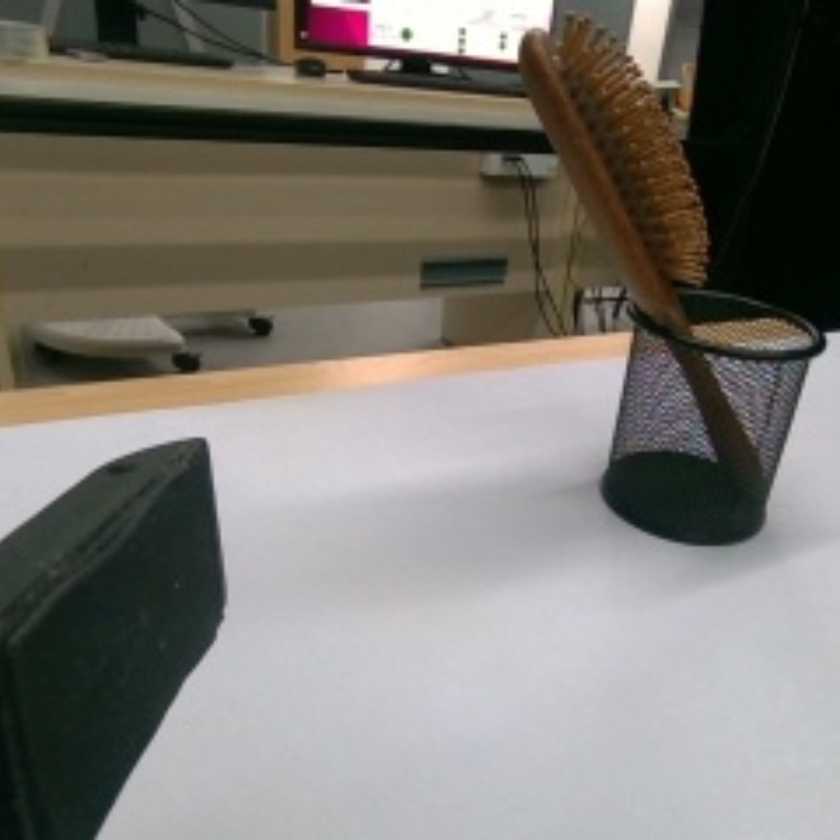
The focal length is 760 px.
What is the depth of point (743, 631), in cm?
30.1
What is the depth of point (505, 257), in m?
1.73
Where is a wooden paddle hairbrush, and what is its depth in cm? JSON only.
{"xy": [593, 99], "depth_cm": 28.4}
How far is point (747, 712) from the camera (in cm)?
26.1
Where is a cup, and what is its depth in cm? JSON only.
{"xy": [712, 379], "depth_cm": 32.0}
